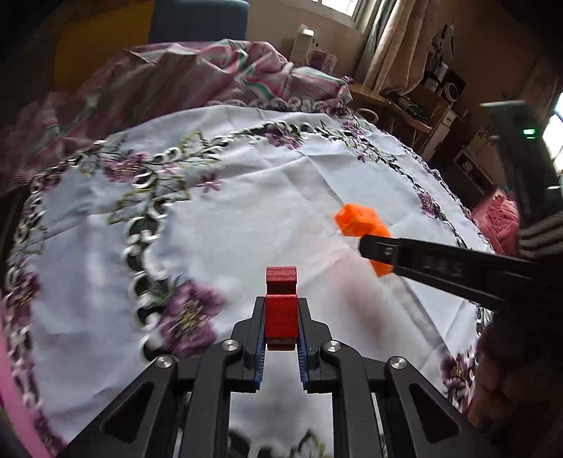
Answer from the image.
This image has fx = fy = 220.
Seen from the camera, of pixel (116, 324) and pixel (234, 193) the further one is pixel (234, 193).
Pixel (442, 216) is more remote from the camera than pixel (296, 329) by twenty-one centimetres.
Judging by eye, pixel (373, 308) is eighteen centimetres from the camera.
In this image, the depth of pixel (229, 346) is roughly seven centimetres.
